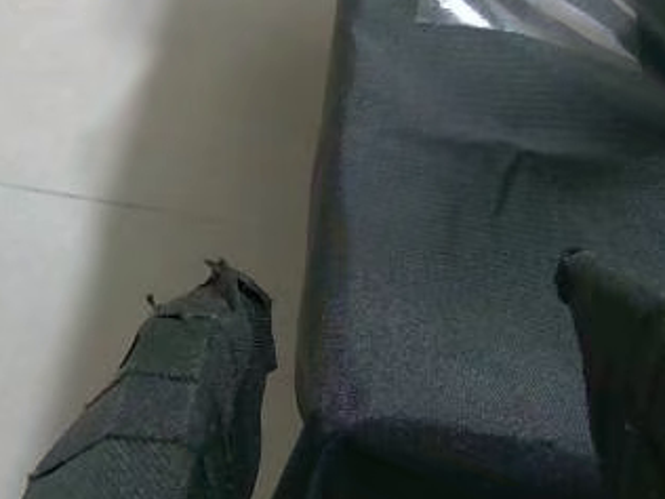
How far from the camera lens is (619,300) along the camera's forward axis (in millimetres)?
90

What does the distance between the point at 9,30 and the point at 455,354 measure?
0.956 m

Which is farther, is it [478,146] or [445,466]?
[478,146]

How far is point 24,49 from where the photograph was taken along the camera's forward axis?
3.256 ft

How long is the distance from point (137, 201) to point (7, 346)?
204mm

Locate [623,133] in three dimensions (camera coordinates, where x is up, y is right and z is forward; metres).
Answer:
(0.029, 0.074, 0.217)

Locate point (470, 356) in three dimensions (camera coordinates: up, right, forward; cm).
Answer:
(-2.1, 2.8, 17.3)

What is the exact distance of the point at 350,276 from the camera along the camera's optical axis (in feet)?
0.582

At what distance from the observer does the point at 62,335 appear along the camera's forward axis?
86.0 centimetres

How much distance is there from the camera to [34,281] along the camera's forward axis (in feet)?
2.879

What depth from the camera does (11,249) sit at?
0.885m

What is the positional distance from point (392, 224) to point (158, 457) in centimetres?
12.1

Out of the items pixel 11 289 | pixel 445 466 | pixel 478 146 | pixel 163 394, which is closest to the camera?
pixel 163 394

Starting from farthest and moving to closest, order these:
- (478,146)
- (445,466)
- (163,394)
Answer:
(478,146)
(445,466)
(163,394)

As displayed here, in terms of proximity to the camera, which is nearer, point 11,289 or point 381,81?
point 381,81

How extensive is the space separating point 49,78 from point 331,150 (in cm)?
86.4

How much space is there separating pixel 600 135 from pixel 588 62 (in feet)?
0.083

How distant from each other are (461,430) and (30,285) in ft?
2.557

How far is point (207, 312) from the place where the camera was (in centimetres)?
9.1

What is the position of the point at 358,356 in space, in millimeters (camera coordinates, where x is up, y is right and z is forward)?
(-21, 5, 168)

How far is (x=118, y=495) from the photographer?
0.222 feet

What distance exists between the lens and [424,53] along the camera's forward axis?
0.709 ft
